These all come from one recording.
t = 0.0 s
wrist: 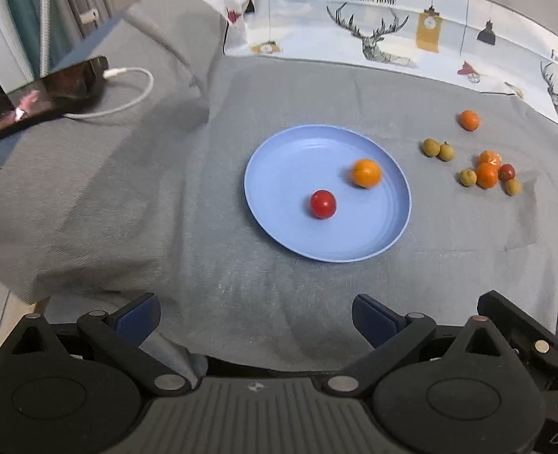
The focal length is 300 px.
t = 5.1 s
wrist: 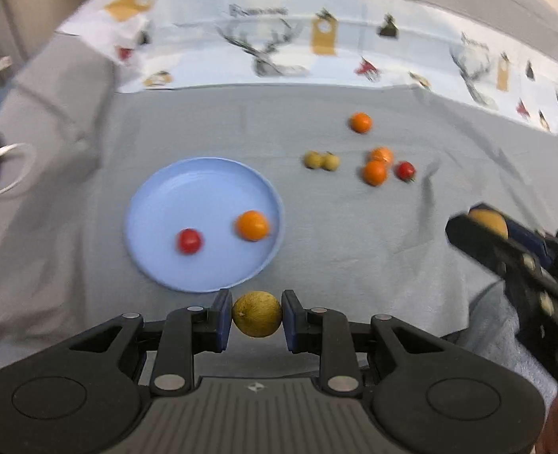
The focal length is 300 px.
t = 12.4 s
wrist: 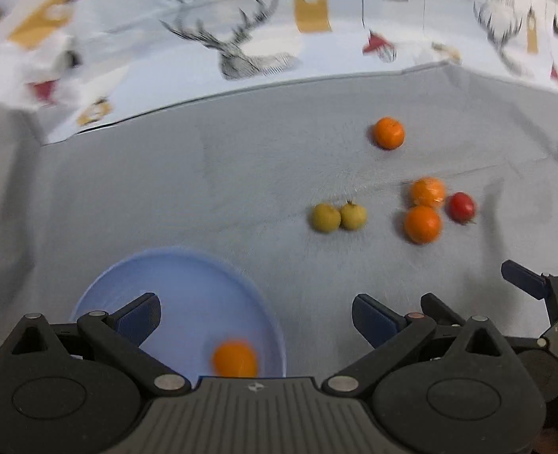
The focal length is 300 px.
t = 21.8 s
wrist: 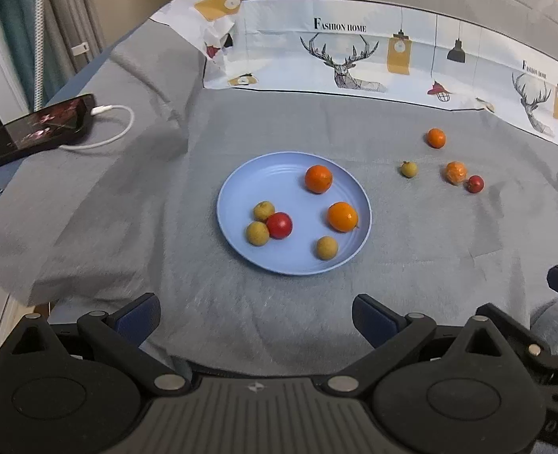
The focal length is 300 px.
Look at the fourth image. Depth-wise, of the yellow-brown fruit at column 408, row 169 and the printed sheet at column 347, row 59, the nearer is the yellow-brown fruit.
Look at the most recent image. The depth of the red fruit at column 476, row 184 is 0.417 meters.
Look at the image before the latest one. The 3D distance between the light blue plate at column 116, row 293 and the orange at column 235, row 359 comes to 0.127 meters.
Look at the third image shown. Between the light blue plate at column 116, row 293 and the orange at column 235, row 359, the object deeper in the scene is the light blue plate.
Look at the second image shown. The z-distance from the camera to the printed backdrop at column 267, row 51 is 0.604 meters.
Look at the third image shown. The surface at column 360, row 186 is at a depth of 0.305 meters.
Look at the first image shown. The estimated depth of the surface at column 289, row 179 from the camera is 0.355 meters.
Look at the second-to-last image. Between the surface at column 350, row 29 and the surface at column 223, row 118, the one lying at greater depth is the surface at column 350, row 29.
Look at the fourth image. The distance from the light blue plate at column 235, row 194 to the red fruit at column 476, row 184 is 0.395 meters.
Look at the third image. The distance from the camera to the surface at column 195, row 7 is 0.367 meters.
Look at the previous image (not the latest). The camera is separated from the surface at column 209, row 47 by 0.417 meters.
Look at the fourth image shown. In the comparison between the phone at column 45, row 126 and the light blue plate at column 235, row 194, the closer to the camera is the phone.
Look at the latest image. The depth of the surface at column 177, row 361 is 0.283 meters.
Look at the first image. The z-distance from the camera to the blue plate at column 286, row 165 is 0.365 meters.
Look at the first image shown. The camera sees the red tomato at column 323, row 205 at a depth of 0.316 meters.
